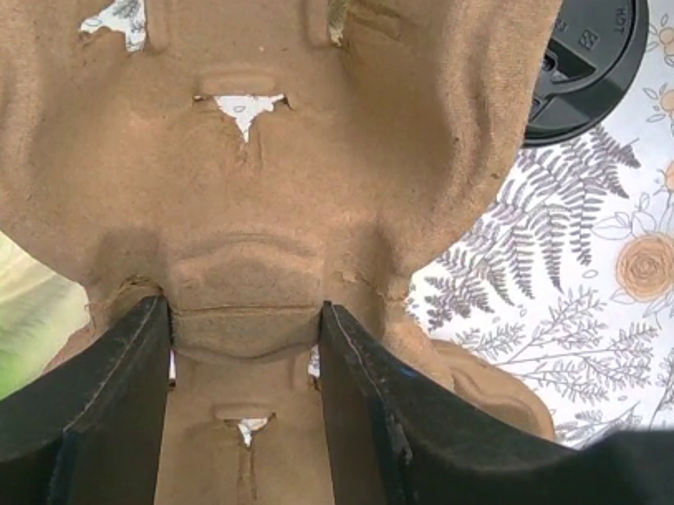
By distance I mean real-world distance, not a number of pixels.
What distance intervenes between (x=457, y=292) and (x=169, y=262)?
0.930 feet

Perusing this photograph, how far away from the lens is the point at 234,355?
0.496ft

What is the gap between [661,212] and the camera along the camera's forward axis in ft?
1.354

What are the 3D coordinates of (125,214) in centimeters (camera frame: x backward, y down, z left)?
(-13.8, -0.8, 4.6)

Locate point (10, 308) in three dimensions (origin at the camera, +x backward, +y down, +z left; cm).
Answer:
(-27.3, 2.5, 14.5)

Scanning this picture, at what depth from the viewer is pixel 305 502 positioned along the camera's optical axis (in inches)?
7.06

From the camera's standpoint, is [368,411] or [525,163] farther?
[525,163]

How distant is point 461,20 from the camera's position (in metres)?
0.115

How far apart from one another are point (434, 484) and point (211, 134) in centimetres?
11.0

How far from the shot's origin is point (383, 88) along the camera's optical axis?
14.3 centimetres

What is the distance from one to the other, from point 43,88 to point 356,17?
69 millimetres

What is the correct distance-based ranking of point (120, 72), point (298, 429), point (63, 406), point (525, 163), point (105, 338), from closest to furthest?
1. point (63, 406)
2. point (105, 338)
3. point (120, 72)
4. point (298, 429)
5. point (525, 163)

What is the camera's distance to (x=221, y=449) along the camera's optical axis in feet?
0.572

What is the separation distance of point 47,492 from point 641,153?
40.9 cm

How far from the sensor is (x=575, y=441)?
1.414ft

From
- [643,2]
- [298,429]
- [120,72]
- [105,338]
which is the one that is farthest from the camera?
[643,2]

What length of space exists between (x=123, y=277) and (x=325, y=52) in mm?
70

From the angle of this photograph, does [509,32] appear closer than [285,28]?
Yes

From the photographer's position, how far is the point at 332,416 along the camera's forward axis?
12.7 centimetres

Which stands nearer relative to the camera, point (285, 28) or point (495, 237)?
point (285, 28)

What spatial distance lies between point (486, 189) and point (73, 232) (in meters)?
0.084

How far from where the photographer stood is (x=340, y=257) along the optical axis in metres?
0.149

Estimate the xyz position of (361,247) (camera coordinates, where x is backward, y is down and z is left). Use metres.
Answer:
(-0.148, -0.001, -0.005)
